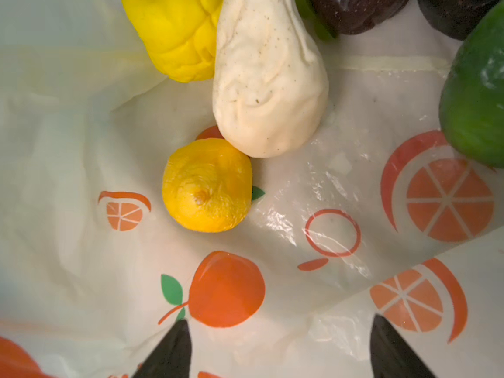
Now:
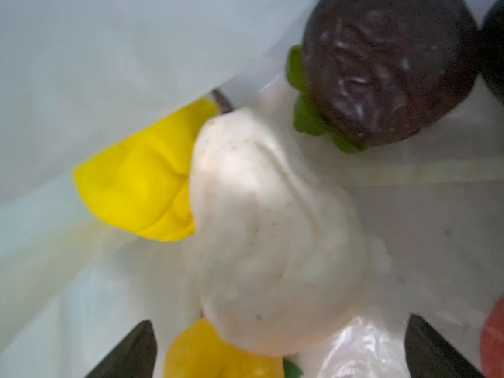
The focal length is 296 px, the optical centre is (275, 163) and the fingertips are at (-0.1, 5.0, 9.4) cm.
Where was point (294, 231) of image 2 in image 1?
[289, 45]
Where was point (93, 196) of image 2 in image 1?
[136, 9]
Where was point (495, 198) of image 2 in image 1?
[407, 82]
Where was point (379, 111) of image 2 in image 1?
out of view
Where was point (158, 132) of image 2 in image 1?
out of view
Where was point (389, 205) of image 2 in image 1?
[342, 81]
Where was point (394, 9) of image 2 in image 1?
out of view
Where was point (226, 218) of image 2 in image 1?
[246, 34]
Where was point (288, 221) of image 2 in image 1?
[286, 38]
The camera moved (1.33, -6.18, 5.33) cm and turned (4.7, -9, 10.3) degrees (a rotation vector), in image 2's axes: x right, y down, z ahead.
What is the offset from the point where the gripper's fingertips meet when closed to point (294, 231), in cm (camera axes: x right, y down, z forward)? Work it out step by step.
Same point in image 1: (289, 45)
Lens distortion: small, but non-square pixels can throw off triangulation
Depth by eye: about 9.8 cm
Right of the camera = (x - centre x) * depth / focal length = (294 - 275) * 9.8 / 296 = 0.6 cm
Down from the camera = (y - centre y) * depth / focal length = (231 - 163) * 9.8 / 296 = 2.3 cm
Offset = (right, down, depth) - fingertips = (0.6, 2.3, 9.8) - (-0.1, 5.0, 9.4) = (0.7, -2.7, 0.4) cm
Between the fingers? no
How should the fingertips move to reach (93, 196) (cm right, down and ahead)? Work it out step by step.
Same point in image 1: (136, 9)
Lens distortion: small, but non-square pixels can throw off triangulation
Depth by eye: about 13.5 cm
Right of the camera = (x - centre x) * depth / focal length = (93 - 275) * 13.5 / 296 = -8.3 cm
Down from the camera = (y - centre y) * depth / focal length = (196 - 163) * 13.5 / 296 = 1.5 cm
Offset = (right, down, depth) - fingertips = (-8.3, 1.5, 13.5) - (-0.1, 5.0, 9.4) = (-8.2, -3.5, 4.1) cm
Between the fingers? no
